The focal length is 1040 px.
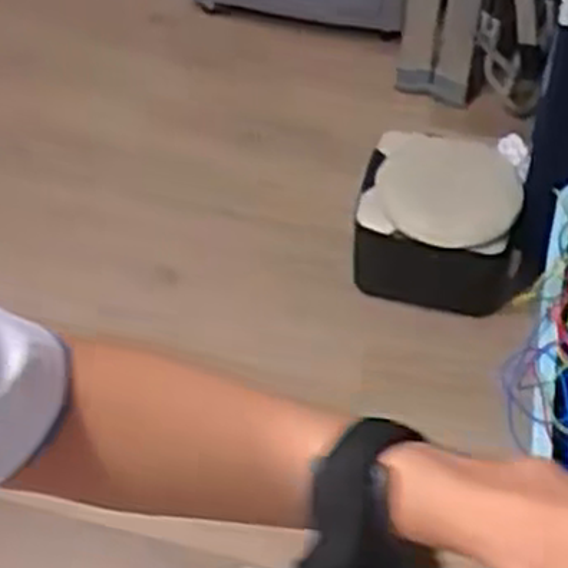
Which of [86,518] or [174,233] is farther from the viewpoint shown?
[174,233]

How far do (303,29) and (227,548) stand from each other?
1240mm

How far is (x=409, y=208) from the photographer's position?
181.1 cm

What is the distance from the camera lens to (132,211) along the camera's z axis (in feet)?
7.38

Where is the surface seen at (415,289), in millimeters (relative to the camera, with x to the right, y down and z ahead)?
(235, 9, 1863)

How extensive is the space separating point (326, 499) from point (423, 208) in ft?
4.71

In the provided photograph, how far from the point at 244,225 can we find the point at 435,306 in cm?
44.1

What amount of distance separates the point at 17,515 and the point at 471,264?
2.761ft

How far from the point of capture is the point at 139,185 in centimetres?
222.6

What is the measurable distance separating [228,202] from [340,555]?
5.688ft

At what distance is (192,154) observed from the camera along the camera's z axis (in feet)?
7.24

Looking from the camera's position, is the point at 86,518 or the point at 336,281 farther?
the point at 336,281

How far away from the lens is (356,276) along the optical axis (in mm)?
1895

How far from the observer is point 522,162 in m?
1.83

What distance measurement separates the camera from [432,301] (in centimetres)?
187.7

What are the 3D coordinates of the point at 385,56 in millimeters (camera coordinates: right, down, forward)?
(223, -502, 2279)

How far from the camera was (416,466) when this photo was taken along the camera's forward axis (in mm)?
390

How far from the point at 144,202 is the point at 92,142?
185 mm

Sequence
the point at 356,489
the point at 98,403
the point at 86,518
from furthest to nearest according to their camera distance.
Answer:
the point at 86,518, the point at 98,403, the point at 356,489

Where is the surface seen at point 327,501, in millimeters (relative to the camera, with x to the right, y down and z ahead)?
(17, 85, 413)

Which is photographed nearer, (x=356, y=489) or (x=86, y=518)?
(x=356, y=489)

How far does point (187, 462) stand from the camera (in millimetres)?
436

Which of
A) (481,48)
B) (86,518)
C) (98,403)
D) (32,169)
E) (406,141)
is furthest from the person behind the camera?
(32,169)
